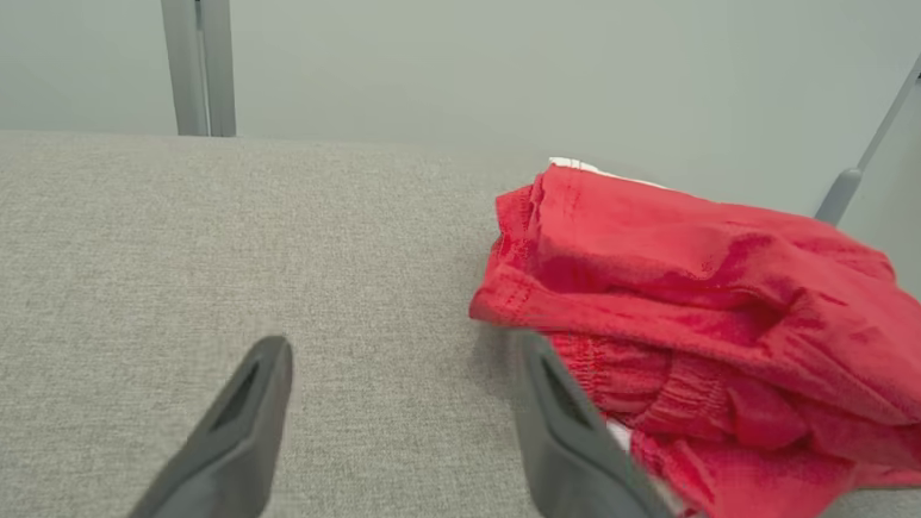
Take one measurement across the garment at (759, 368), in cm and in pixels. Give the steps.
True span ≈ 18.6 cm
Opposite edges: (560, 167), (876, 486)
Span in the image = √((876 − 560)² + (486 − 167)²) = 449 px
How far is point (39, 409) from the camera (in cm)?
20.9
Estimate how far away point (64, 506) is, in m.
0.18
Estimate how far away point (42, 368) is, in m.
0.22
